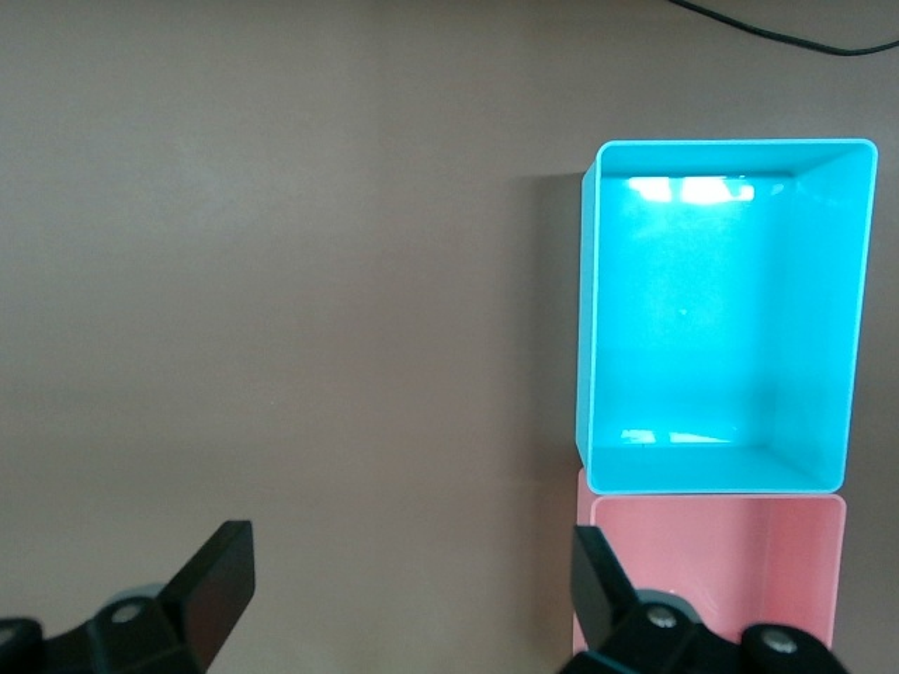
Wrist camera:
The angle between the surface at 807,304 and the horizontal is 86°.
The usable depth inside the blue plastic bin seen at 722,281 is 93 mm.
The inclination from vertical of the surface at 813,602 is 5°.
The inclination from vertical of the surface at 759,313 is 90°.
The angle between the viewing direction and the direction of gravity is 8°.
